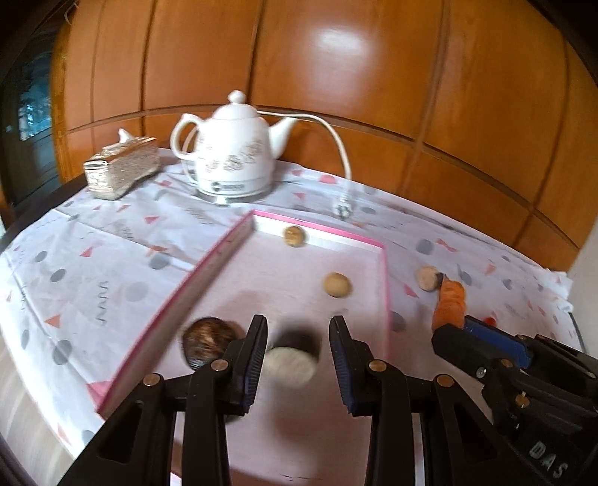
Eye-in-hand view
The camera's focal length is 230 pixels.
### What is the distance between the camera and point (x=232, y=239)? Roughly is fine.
27 cm

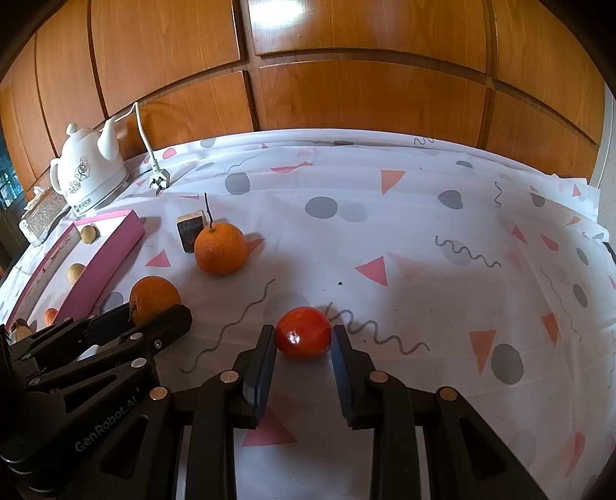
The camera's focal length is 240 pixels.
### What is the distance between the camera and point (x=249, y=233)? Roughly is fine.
20 cm

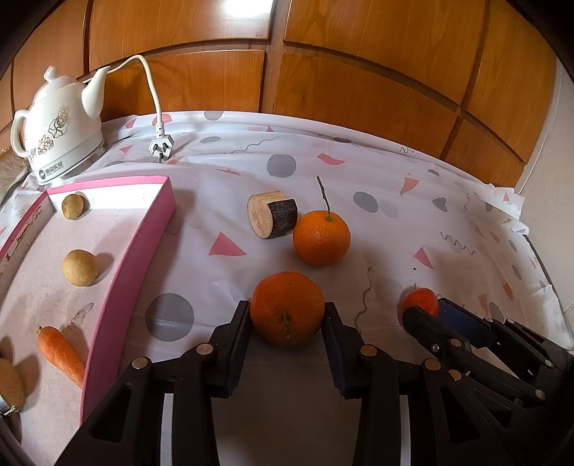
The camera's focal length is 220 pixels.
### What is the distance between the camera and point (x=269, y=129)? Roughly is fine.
31 cm

